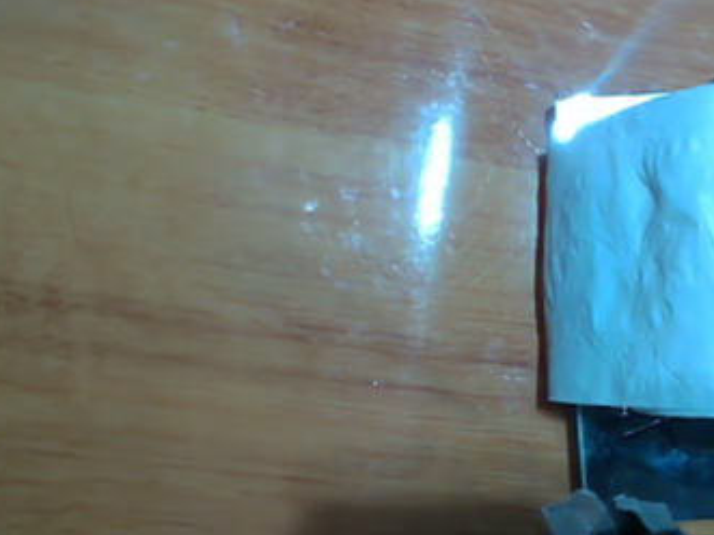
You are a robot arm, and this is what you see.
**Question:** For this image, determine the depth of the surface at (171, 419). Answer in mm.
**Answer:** 415 mm

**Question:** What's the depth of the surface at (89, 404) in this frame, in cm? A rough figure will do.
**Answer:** 42 cm

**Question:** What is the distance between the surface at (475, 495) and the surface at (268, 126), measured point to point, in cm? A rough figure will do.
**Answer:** 18 cm

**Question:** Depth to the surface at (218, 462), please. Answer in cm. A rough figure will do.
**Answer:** 41 cm

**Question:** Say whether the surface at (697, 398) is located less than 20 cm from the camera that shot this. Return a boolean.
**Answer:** false

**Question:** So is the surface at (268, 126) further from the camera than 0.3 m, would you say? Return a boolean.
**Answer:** true

